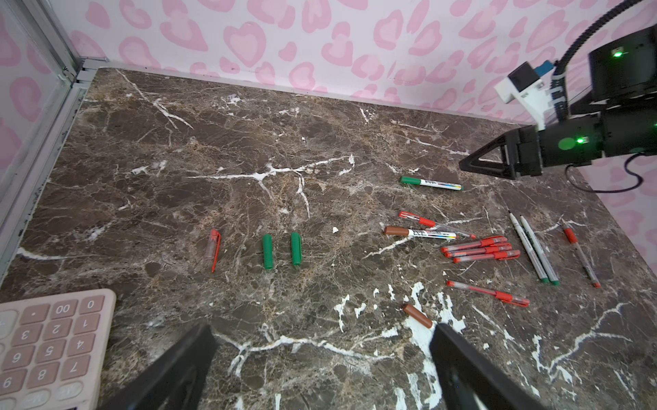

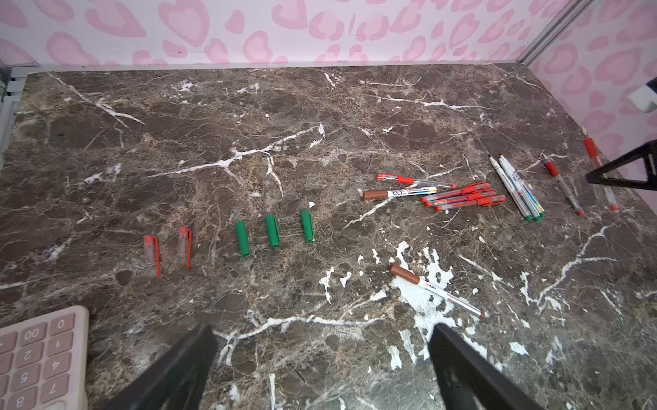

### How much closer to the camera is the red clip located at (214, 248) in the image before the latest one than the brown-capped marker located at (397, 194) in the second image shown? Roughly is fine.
8cm.

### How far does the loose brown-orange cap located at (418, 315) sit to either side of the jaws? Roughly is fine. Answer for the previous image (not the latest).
Right by 14cm.

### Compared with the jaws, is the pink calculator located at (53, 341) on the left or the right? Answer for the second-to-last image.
Left.

